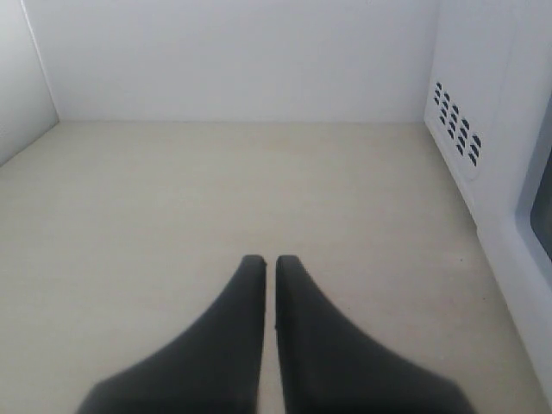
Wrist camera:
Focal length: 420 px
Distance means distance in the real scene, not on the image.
The distance from the spot at (353, 341) to the spot at (208, 297) is 0.309 metres.
Between the spot at (71, 137) and the spot at (473, 281), the more distant from the lens is the spot at (71, 137).
The range offset of the spot at (339, 261) beyond the spot at (353, 341) is 0.327 metres.
The spot at (318, 147) has a depth from the camera of 0.600 metres.
The distance from the camera to the spot at (451, 321) is 0.336 metres.
The distance from the camera to the spot at (208, 297) is 0.363 metres.
